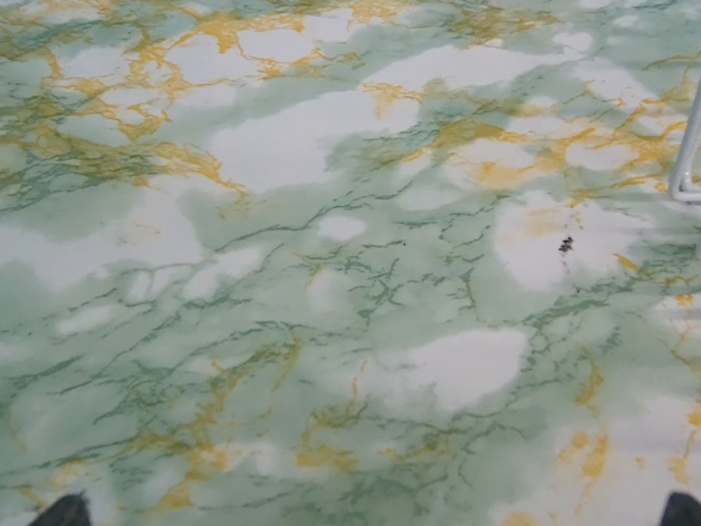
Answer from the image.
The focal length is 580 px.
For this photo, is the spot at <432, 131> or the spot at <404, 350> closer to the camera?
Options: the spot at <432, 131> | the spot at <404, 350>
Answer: the spot at <404, 350>
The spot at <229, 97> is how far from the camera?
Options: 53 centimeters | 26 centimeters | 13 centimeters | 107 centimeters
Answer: 26 centimeters
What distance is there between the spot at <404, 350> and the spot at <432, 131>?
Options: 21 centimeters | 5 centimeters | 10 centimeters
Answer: 10 centimeters
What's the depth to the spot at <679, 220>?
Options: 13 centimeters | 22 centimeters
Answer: 22 centimeters
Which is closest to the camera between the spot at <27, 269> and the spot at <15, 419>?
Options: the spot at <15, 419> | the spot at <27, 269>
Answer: the spot at <15, 419>
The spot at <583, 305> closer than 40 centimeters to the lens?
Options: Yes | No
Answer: Yes
